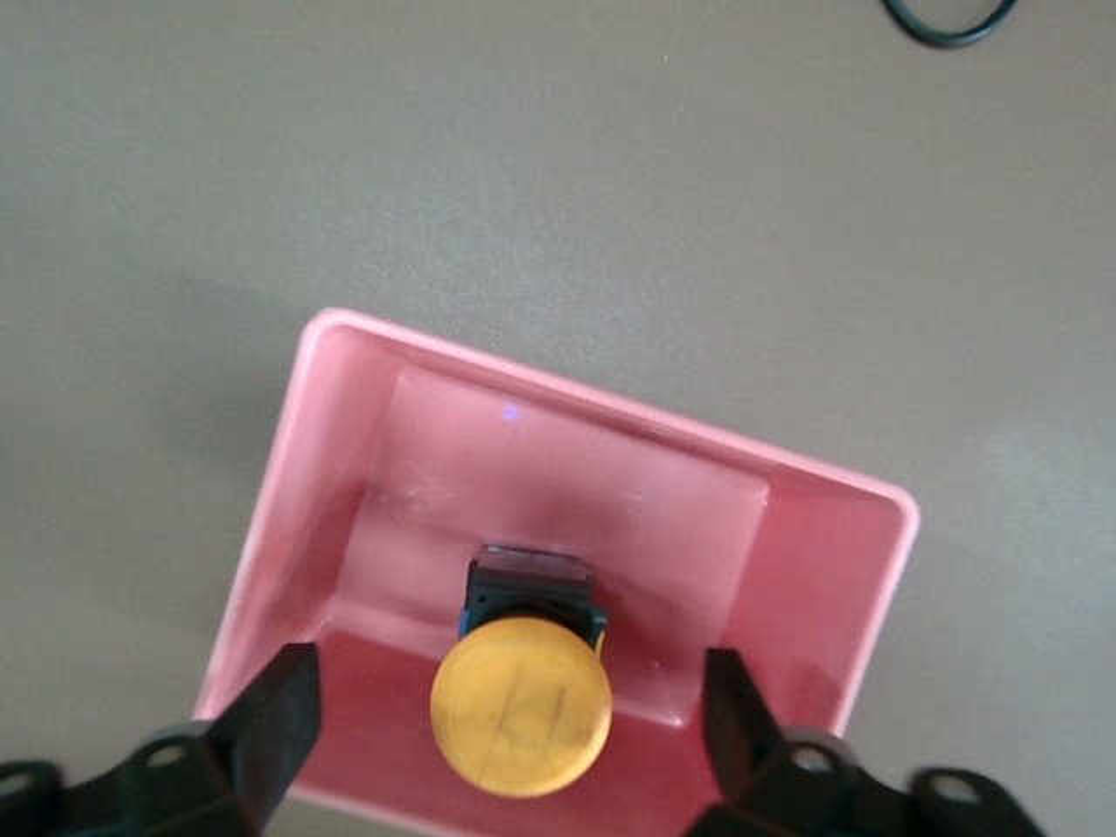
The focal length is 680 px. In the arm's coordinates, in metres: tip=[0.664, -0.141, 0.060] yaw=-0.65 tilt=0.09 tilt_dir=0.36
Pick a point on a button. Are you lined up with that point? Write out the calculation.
Button: pixel (518, 707)
Where the gripper would land: (517, 666)
Gap right in the picture ≈ 0.000 m
Gap up in the picture ≈ -0.001 m
Picture right, in the arm's axes = (cos(yaw), sin(yaw)) = (cos(-0.65), sin(-0.65)) = (0.796, -0.605)
Picture up, in the arm's axes = (-sin(yaw), cos(yaw)) = (0.605, 0.796)
Move = gap right × picture right + gap up × picture up = 0.000 × (0.796, -0.605) + (-0.001) × (0.605, 0.796) = (-0.001, -0.001) m
New position = tip + move = (0.664, -0.141) + (-0.001, -0.001) = (0.663, -0.142) m
Distance to move = √((-0.001)² + (-0.001)²) = 0.001 m
Lined up (within 0.02 m)? 0.001 < 0.02, so yes
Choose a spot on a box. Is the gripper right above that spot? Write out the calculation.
Box: pixel (574, 471)
Where the gripper would land: (517, 666)
Gap right in the picture ≈ 0.018 m
Gap up in the picture ≈ 0.040 m
Picture right, in the arm's axes = (cos(yaw), sin(yaw)) = (cos(-0.65), sin(-0.65)) = (0.796, -0.605)
Picture up, in the arm's axes = (-sin(yaw), cos(yaw)) = (0.605, 0.796)
Move = gap right × picture right + gap up × picture up = 0.018 × (0.796, -0.605) + 0.040 × (0.605, 0.796) = (0.039, 0.021) m
New position = tip + move = (0.664, -0.141) + (0.039, 0.021) = (0.703, -0.120) m
Distance to move = √(0.039² + 0.021²) = 0.044 m
Lined up (within 0.02 m)? 0.044 ≥ 0.02, so no
